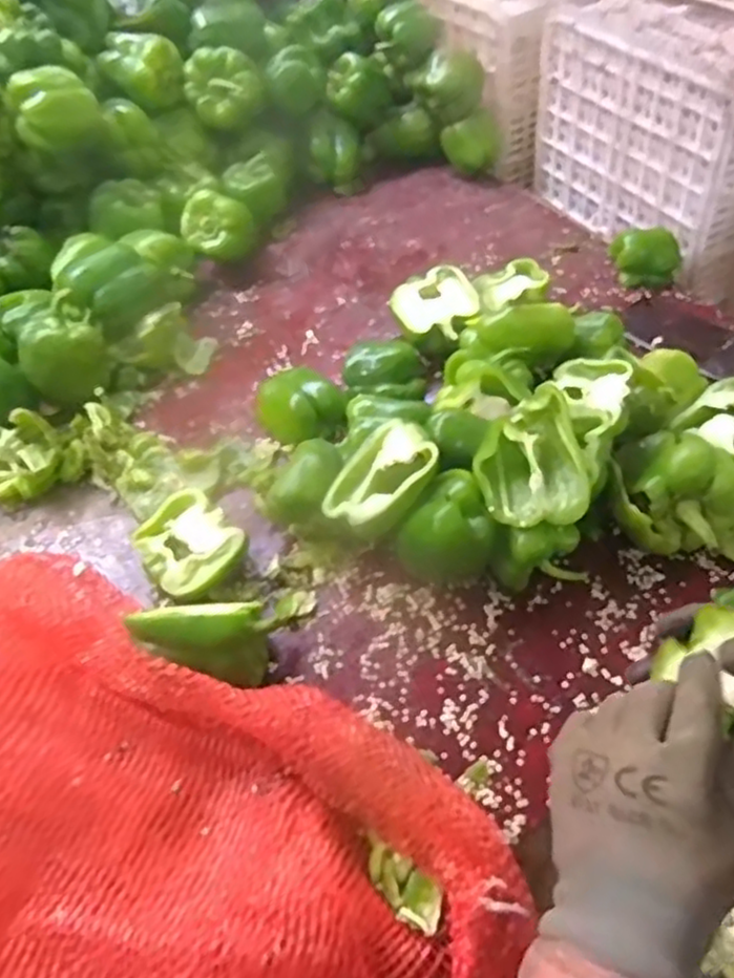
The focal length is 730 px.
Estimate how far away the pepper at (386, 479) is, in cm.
61.2
